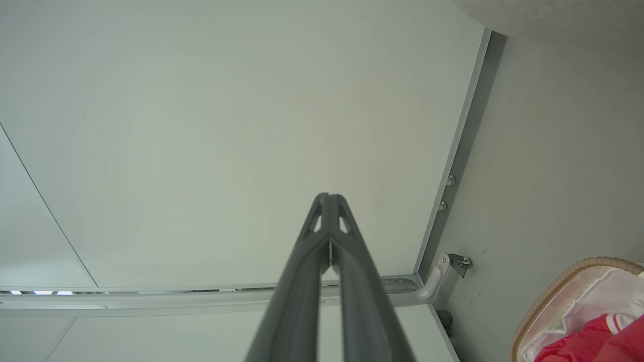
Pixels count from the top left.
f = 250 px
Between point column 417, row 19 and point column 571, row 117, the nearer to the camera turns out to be point column 571, row 117.
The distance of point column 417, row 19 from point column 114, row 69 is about 663 millimetres.
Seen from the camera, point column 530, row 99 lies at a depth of 514 millimetres.
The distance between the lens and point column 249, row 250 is 797 millimetres.
